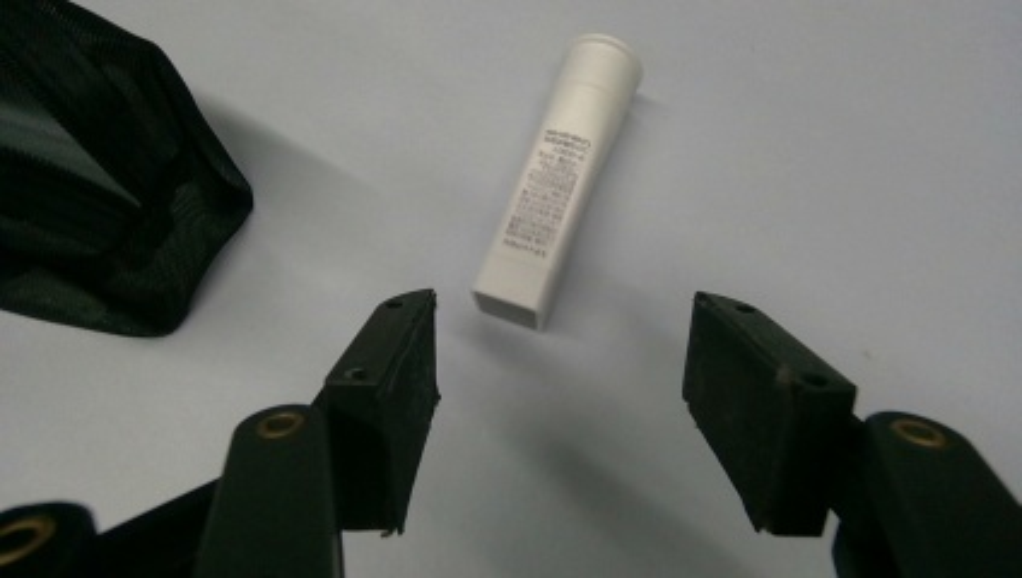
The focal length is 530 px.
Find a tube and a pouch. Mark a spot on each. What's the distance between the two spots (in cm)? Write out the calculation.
Tube: pixel (555, 181), depth ≈ 14.3 cm
Pouch: pixel (97, 191), depth ≈ 11.9 cm
Gap across the image ≈ 10.7 cm
Depth gap = 14.3 - 11.9 = 2.4 cm
Total distance = √(gap across the image² + depth gap²) = √(10.7² + 2.4²) = 11.0 cm
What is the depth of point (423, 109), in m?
0.18
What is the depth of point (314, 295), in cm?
15.8
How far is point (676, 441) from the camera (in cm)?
13.8
